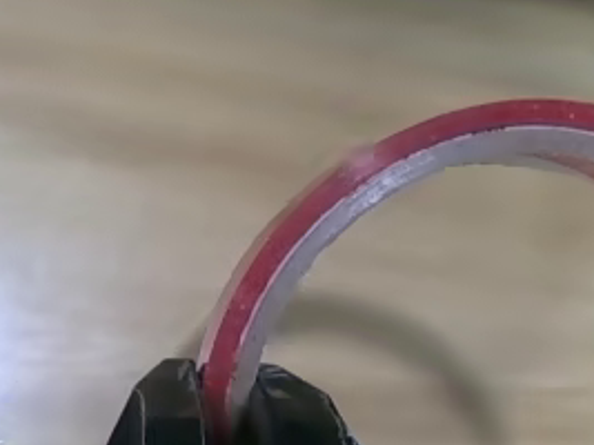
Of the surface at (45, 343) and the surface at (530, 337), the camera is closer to the surface at (45, 343).
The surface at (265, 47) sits 23.3 centimetres from the camera.
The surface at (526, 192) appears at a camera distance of 25.0 centimetres.
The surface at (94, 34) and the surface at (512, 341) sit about 12.9 centimetres from each other.
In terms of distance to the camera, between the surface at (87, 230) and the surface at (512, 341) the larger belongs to the surface at (512, 341).
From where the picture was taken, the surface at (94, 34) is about 21.6 centimetres away.
